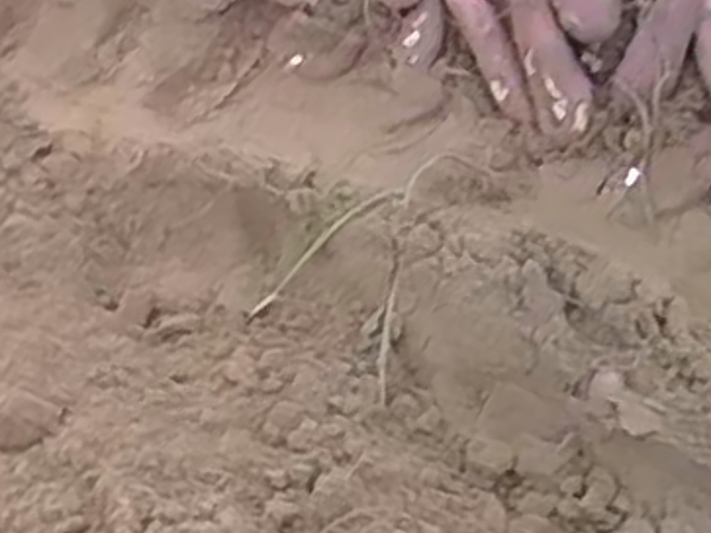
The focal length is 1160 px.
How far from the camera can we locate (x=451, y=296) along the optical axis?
1.04 meters

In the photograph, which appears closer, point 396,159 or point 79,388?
point 79,388

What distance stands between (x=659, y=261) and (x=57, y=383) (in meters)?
0.57

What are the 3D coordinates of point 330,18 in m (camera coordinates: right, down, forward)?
(-0.030, -0.290, 1.345)

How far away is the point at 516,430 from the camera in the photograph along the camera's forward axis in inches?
39.48

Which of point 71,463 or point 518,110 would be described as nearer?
point 71,463

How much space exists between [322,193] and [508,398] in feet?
0.91

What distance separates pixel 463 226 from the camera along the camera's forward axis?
1046 mm

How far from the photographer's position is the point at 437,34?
1284mm

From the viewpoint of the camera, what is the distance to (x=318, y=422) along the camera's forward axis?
3.171 feet

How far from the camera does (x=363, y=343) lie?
3.601 feet

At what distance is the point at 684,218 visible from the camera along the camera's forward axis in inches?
44.17

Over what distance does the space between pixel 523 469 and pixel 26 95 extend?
816 millimetres

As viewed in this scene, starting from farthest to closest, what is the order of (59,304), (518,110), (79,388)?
(518,110) → (59,304) → (79,388)

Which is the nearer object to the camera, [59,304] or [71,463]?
[71,463]

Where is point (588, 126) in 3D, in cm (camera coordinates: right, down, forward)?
(24.2, -14.5, 118.8)

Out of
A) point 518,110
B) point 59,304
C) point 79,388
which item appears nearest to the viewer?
point 79,388

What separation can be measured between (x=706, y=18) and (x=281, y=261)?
0.47 metres

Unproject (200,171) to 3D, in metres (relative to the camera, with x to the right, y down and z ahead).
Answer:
(-0.159, -0.098, 1.193)

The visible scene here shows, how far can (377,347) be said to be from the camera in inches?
42.93

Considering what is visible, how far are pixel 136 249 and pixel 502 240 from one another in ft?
1.34

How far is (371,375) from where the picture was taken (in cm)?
106.2

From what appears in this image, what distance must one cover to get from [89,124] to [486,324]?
573mm
